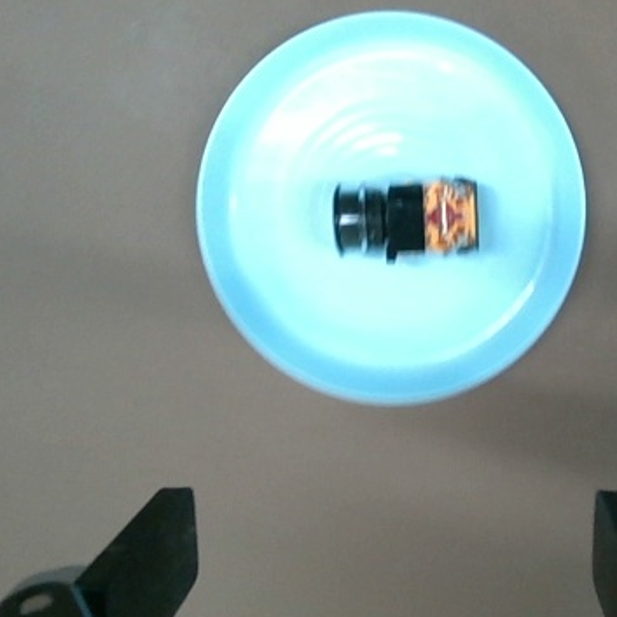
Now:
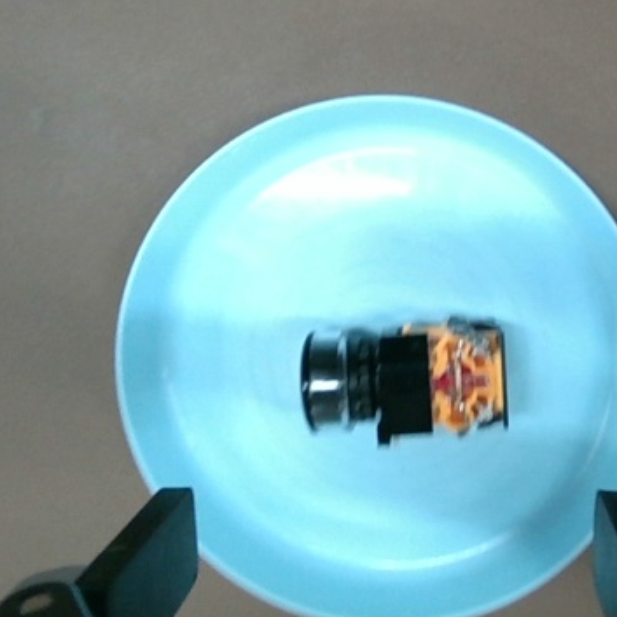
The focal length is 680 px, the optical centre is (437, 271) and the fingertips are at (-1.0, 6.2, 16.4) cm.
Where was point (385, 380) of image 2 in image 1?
[392, 216]
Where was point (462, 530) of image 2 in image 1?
[447, 327]
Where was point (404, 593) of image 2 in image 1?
[408, 373]
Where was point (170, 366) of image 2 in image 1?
[235, 211]
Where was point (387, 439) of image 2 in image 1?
[393, 257]
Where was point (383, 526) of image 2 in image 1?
[390, 323]
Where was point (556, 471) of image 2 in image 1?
[512, 285]
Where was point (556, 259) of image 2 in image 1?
[518, 139]
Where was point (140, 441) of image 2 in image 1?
[216, 268]
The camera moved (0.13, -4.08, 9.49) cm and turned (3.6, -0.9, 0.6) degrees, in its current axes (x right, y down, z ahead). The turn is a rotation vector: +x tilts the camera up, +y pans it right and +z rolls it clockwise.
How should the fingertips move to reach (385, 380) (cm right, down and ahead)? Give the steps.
Same point in image 1: (392, 216)
Lens distortion: small
Corrected for the turn = (392, 216) rotated by (-3.6, 0.9, -0.6) degrees = (402, 259)
Disparity in y = 259 - 380 = -121 px
Pixels from centre = 259 - 271 = -12 px
Depth = (focal length · move down - pixels from centre · move ahead) / disparity = (680 · (-4.08) - (-12) · 9.49) / (-121) = (-2774.4 - (-113.88)) / (-121) = -2660.52 / (-121) = 22.0 cm
Right of the camera = (x - centre x) · depth / focal length = (385 - 437) · 22.0 / 680 = -1.7 cm
Down from the camera = (y - centre y) · depth / focal length = (380 - 271) · 22.0 / 680 = 3.5 cm
From the fingertips = (right, down, depth) - fingertips = (-1.7, 3.5, 22.0) - (-1.0, 6.2, 16.4) = (-0.7, -2.7, 5.6) cm
Between the fingers? no
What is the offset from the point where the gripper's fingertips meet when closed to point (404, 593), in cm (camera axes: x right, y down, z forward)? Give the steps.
Same point in image 1: (408, 373)
Lens distortion: small
Corrected for the turn = (408, 373) rotated by (-3.6, 0.9, -0.6) degrees = (420, 417)
Disparity in y = 417 - 593 = -176 px
Pixels from centre = 417 - 271 = 146 px
Depth = (focal length · move down - pixels from centre · move ahead) / disparity = (680 · (-4.08) - 146 · 9.49) / (-176) = (-2774.4 - 1385.54) / (-176) = -4159.94 / (-176) = 23.6 cm
Right of the camera = (x - centre x) · depth / focal length = (404 - 437) · 23.6 / 680 = -1.1 cm
Down from the camera = (y - centre y) · depth / focal length = (593 - 271) · 23.6 / 680 = 11.2 cm
From the fingertips = (right, down, depth) - fingertips = (-1.1, 11.2, 23.6) - (-1.0, 6.2, 16.4) = (-0.1, 5.0, 7.2) cm
Between the fingers? no
